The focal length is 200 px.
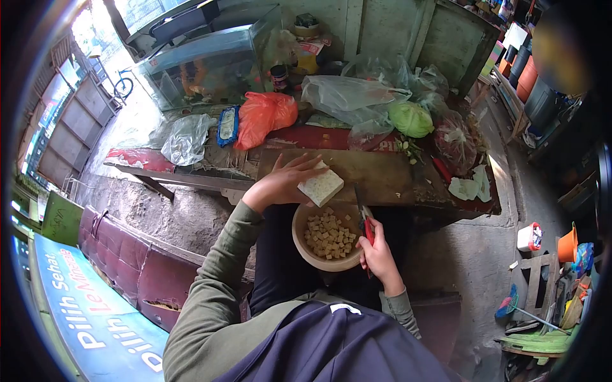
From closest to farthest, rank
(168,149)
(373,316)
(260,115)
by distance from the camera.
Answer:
(373,316) < (260,115) < (168,149)

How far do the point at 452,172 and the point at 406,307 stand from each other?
0.43m

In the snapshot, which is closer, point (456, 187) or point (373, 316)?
point (373, 316)

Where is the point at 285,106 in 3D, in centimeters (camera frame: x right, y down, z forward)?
(-7.3, -24.5, 50.9)

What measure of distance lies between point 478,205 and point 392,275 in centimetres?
45.2

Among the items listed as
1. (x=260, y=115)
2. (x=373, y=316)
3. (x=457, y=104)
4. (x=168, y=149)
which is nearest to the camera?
(x=373, y=316)

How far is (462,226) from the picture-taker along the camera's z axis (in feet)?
3.62

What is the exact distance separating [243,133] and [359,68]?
52.6 cm

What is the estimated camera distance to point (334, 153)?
1.731 ft

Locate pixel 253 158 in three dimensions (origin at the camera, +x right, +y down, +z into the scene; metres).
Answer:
(-0.173, -0.106, 0.558)

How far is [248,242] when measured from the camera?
37.0 centimetres

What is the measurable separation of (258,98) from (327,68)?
412 mm

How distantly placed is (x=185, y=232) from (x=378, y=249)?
1314mm

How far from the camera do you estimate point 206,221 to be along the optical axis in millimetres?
1185

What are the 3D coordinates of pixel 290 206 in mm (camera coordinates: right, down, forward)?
(-63, 38, 569)

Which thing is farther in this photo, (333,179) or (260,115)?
(260,115)

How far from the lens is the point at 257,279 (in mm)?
506

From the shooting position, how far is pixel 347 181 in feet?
1.63

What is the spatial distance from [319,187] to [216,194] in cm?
104.5

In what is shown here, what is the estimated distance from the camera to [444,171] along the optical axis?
51.2 centimetres

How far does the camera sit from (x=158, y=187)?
3.468 ft

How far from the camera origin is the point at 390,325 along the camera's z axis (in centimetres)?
22.3

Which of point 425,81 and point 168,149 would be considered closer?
point 425,81
